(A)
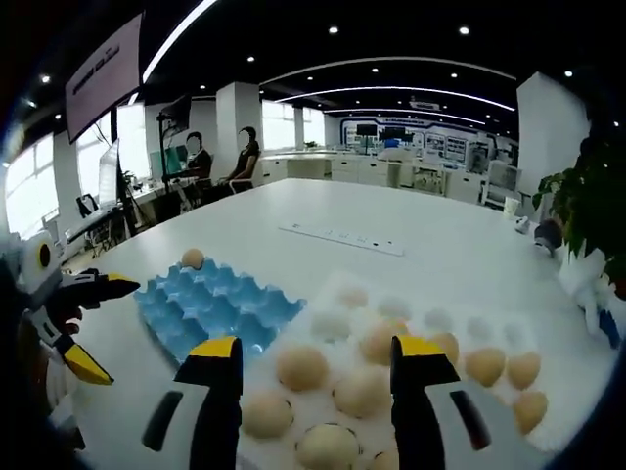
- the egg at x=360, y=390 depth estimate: 4.4 in.
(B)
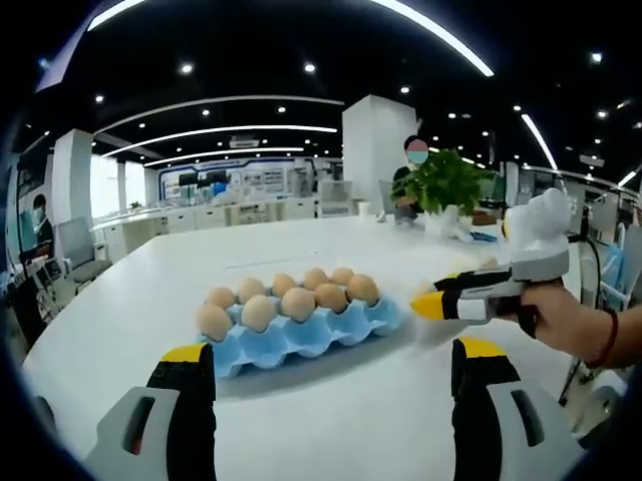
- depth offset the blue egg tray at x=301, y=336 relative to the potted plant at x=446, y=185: -16.0 in.
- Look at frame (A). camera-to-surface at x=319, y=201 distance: 28.2 in.
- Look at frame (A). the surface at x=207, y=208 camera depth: 28.3 in.
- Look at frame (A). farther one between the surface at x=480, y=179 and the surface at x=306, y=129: The surface at x=306, y=129.
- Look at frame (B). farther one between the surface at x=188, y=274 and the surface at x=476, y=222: The surface at x=476, y=222.
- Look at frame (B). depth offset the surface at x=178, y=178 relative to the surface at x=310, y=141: -53.6 in.
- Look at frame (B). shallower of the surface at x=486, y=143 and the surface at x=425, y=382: The surface at x=425, y=382.
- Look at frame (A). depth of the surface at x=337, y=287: 9.6 in.
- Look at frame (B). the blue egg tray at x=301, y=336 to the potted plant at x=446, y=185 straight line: 26.1 in.
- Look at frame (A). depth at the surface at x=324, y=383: 5.2 in.
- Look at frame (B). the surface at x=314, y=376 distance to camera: 7.2 in.
